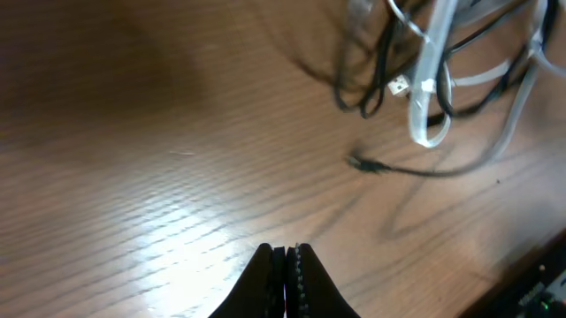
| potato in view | NO |
